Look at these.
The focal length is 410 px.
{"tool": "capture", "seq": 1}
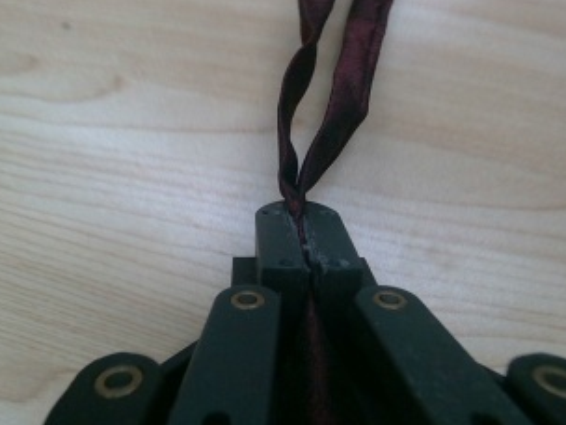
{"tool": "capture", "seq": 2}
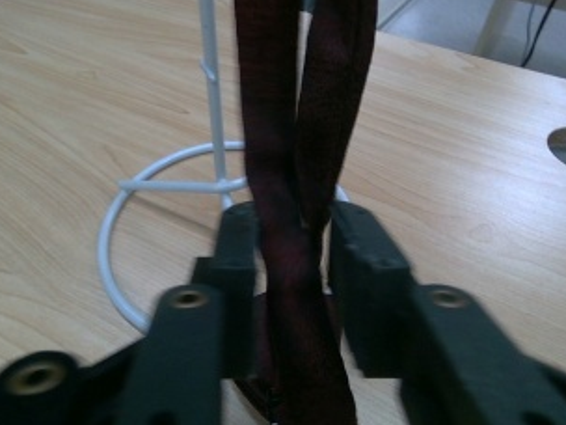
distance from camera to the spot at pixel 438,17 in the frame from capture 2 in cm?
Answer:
185.8 centimetres.
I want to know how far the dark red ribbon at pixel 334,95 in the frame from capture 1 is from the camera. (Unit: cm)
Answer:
12.0 centimetres.
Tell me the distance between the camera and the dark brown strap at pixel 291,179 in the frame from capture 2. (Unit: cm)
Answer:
11.1 centimetres.
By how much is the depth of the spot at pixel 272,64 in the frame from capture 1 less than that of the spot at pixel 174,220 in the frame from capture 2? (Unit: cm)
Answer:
7.7 centimetres.
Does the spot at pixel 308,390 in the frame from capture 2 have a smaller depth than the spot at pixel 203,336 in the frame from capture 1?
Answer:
No.
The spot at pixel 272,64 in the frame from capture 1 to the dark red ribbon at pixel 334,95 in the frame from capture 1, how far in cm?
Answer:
3.6 centimetres.
